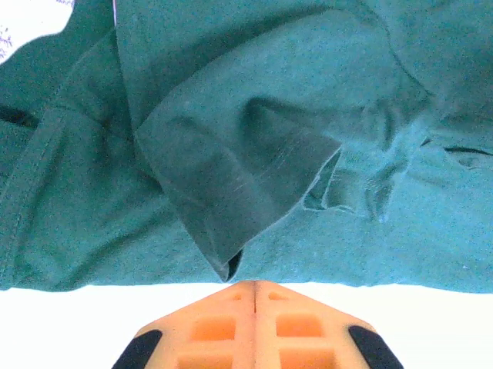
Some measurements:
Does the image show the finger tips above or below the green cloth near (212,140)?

below

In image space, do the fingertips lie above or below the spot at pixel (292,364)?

above

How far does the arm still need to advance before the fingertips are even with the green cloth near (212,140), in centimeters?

6.6 cm

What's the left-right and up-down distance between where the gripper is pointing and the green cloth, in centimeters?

left by 1.9 cm; up by 2.9 cm

